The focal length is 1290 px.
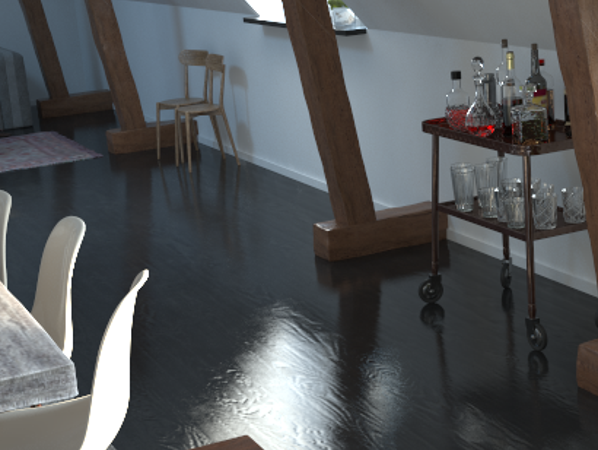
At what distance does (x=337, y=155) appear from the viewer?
5.82 m

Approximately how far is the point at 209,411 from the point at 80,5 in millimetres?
8104

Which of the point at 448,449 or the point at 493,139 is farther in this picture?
the point at 493,139

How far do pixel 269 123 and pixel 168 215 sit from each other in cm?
119

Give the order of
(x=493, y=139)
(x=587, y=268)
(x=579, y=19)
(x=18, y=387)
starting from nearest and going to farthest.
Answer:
(x=18, y=387)
(x=579, y=19)
(x=493, y=139)
(x=587, y=268)

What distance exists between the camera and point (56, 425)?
3.14m

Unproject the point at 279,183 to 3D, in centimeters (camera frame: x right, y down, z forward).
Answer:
(-11, -24, 769)

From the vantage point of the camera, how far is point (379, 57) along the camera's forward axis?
6457mm

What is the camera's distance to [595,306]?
4.93 meters

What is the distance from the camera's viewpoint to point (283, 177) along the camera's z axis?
7846 millimetres

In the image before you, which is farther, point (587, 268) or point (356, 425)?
point (587, 268)

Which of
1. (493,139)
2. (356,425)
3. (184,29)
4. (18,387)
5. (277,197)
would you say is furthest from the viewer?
(184,29)

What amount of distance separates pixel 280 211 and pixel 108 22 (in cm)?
263

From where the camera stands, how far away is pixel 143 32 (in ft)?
33.2

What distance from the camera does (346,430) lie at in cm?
399

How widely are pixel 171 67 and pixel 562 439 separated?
6371 millimetres

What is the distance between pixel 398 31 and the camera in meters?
6.21

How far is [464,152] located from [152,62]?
4705 millimetres

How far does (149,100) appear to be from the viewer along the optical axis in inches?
406

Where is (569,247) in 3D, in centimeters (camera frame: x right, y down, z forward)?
(109, 9, 518)

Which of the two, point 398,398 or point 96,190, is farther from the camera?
point 96,190

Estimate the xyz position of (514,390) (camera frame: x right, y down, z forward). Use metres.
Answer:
(0.70, 0.54, 4.17)

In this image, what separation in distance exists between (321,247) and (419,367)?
5.12 ft
